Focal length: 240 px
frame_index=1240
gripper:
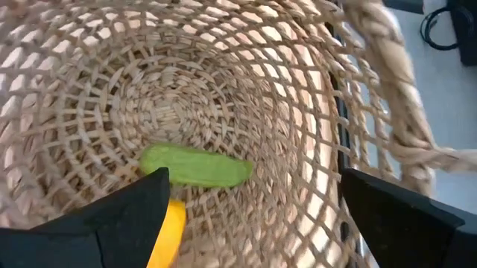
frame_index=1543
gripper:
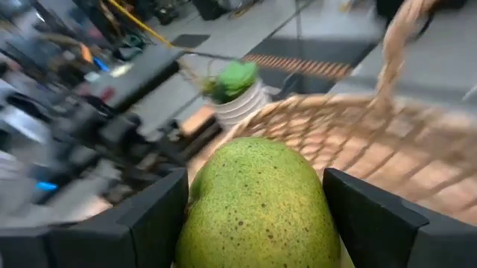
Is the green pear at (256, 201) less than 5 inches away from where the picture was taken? yes
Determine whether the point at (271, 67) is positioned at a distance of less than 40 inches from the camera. no
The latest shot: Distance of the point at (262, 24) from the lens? 131.2 inches
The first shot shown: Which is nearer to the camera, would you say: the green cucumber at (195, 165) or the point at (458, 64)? the green cucumber at (195, 165)
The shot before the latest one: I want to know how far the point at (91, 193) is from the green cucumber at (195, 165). 4.6 inches
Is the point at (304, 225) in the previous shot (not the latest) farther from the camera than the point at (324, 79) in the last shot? no
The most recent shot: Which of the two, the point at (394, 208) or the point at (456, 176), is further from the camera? the point at (456, 176)
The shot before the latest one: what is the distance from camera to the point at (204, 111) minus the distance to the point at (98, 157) 1.6 inches
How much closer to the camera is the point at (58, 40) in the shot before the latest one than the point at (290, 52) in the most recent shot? 88.0 inches
